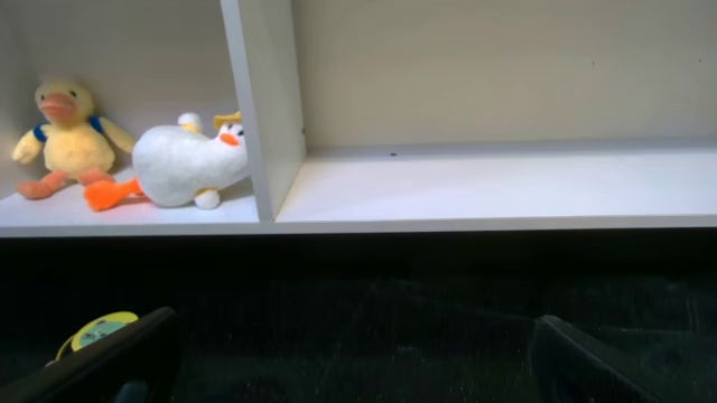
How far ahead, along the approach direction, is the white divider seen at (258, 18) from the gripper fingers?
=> about 262 millimetres
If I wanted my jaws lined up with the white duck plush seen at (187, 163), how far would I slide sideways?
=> 166 millimetres left
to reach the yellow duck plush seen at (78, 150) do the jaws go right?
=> no
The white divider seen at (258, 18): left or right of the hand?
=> left
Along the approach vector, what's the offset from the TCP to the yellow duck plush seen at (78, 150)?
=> about 282 millimetres
